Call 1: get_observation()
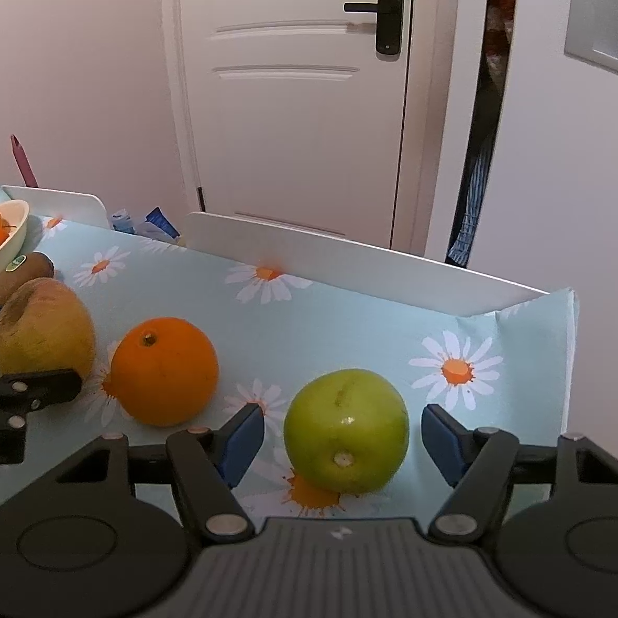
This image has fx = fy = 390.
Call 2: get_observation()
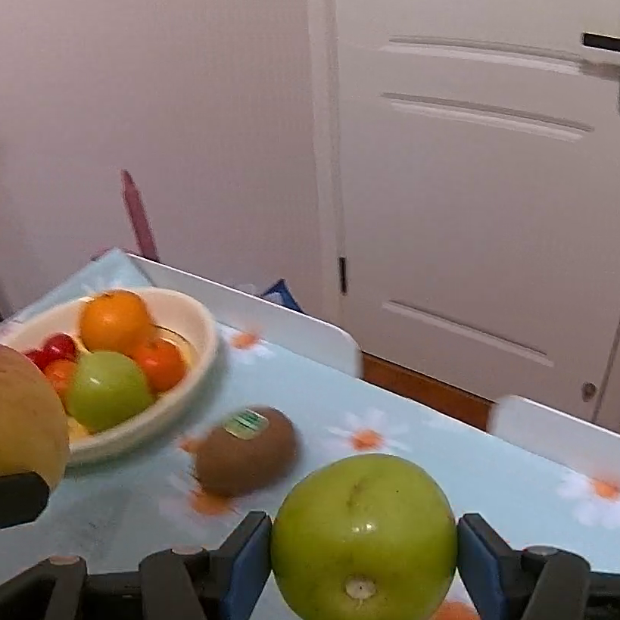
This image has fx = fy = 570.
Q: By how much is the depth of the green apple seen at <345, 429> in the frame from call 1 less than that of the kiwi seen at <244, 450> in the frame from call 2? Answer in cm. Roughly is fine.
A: 17
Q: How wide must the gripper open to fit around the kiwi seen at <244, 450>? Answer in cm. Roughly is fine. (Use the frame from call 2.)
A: 4
